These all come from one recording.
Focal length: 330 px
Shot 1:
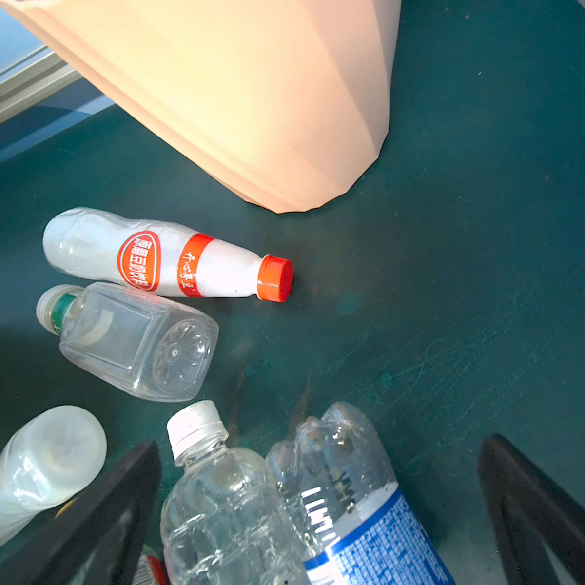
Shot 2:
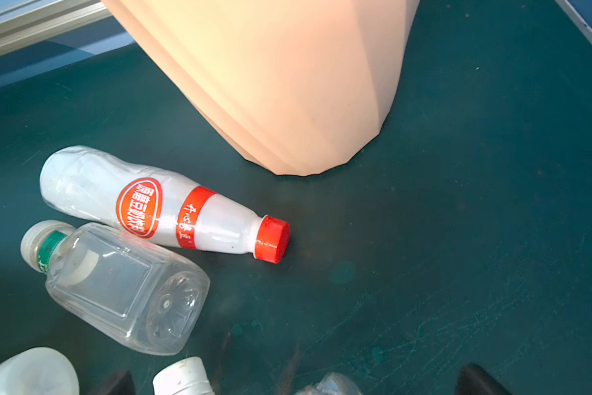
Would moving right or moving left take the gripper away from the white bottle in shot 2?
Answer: Right
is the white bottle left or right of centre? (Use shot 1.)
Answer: Left
